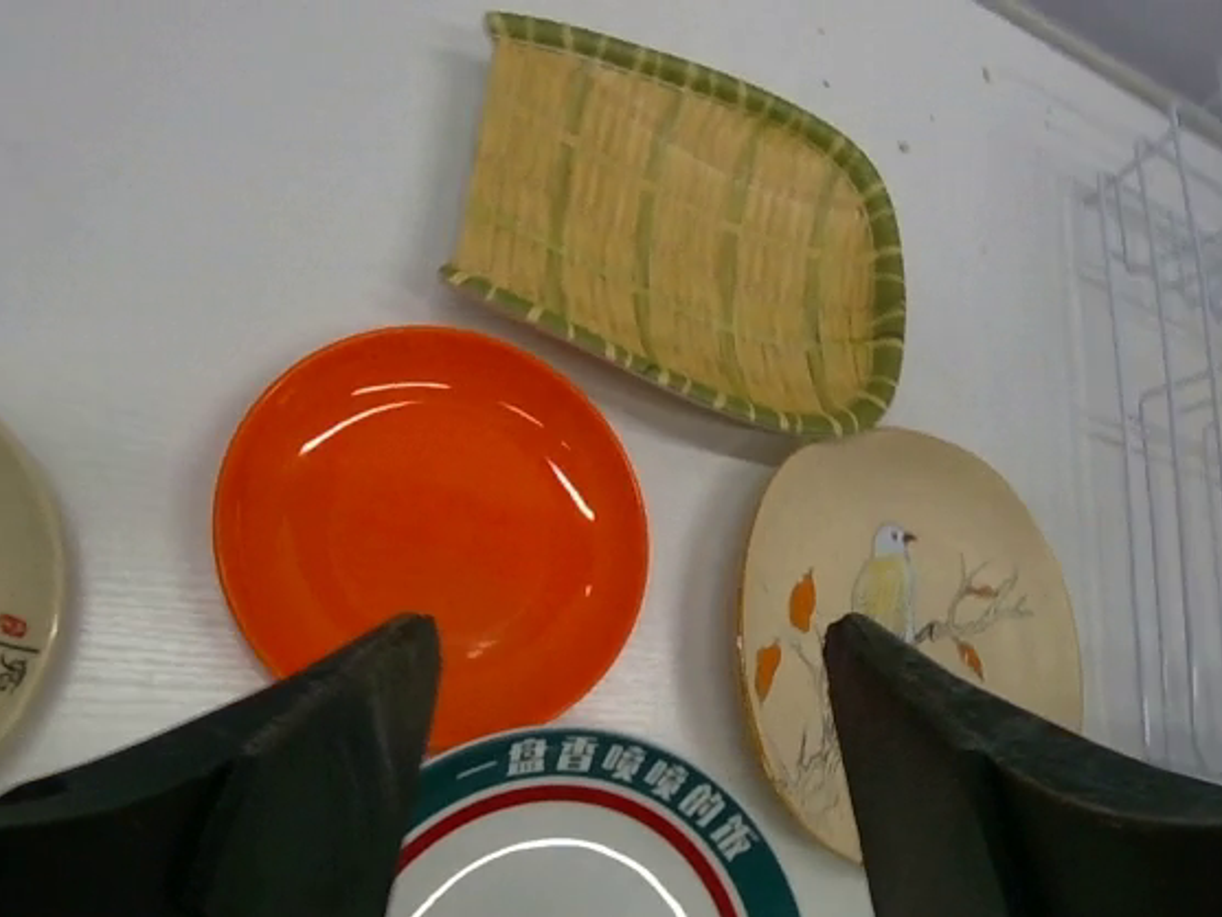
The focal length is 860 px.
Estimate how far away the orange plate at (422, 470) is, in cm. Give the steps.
Real span ~ 14.8 cm
Edges: (238, 432), (631, 628)
Span in pixels = sqrt((631 - 238)**2 + (628 - 432)**2) = 439 px
Depth = focal length * real span / span in pixels = 860 * 14.8 / 439 = 29.0 cm
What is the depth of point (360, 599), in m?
0.285
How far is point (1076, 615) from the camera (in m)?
0.460
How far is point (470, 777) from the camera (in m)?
0.278
